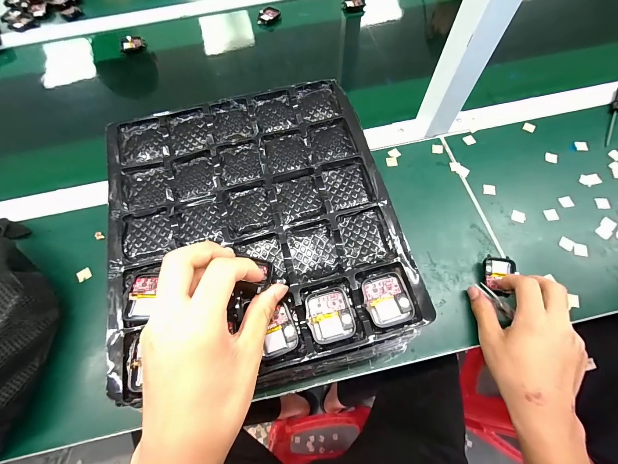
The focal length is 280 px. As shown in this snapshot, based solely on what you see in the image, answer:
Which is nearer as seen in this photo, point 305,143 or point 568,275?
point 305,143

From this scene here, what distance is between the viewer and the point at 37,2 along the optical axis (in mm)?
637

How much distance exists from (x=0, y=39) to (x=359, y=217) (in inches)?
33.55

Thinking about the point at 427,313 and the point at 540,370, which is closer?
the point at 427,313

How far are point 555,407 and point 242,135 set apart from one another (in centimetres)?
41.0

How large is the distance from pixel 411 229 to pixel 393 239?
145 millimetres

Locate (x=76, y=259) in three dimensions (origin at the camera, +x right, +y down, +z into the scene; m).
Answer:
(-0.322, 0.039, 0.390)

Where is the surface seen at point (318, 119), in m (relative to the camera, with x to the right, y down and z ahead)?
(0.011, -0.127, 0.321)

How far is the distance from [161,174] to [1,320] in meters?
0.226

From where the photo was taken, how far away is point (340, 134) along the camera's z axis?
12.16 inches

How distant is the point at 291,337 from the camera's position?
23.5 centimetres

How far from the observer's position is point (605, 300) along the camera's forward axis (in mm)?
340

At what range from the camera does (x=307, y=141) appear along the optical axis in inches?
12.16

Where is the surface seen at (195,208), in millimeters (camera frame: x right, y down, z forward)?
(-115, -24, 286)

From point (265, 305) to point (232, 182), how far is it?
0.139 metres

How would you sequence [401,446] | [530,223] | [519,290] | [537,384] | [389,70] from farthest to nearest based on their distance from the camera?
[389,70], [401,446], [530,223], [519,290], [537,384]

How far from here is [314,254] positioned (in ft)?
0.863

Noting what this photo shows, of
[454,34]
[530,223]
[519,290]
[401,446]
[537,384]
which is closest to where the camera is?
[537,384]

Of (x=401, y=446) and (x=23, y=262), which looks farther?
(x=401, y=446)

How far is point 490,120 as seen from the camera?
0.457 m

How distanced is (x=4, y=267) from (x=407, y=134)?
21.72 inches

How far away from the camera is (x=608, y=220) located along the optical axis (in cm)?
38.5

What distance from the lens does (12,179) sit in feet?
2.751
